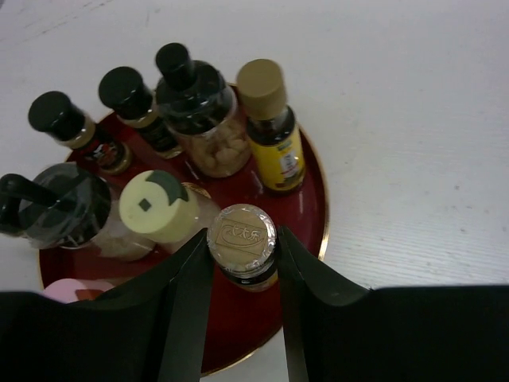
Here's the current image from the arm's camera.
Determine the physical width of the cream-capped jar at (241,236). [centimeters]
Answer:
~2.5 cm
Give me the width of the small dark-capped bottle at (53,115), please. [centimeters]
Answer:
~3.4 cm
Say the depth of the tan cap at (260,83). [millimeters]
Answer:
~178 mm
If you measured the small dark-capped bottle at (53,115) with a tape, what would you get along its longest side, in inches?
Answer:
~4.3 in
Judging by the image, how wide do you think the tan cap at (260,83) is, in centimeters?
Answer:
~2.6 cm
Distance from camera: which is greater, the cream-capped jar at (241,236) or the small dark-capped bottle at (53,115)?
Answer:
the small dark-capped bottle
